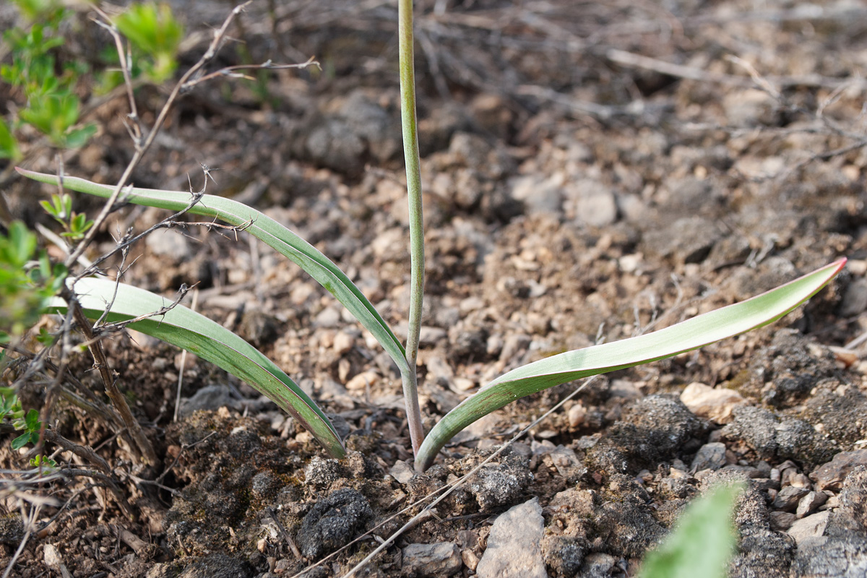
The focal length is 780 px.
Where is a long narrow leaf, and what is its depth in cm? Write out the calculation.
Pixel: (624, 352)
Endpoints: (416, 456), (842, 263)
Span in the image = sqrt((842 - 416)**2 + (456 - 263)**2) = 468 px
Physical span ~ 14.2 cm
Distance = focal length * physical span / span in the image = 780 * 14.2 / 468 = 23.7 cm
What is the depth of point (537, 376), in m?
0.242
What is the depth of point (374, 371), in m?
0.352
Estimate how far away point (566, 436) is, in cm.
31.4
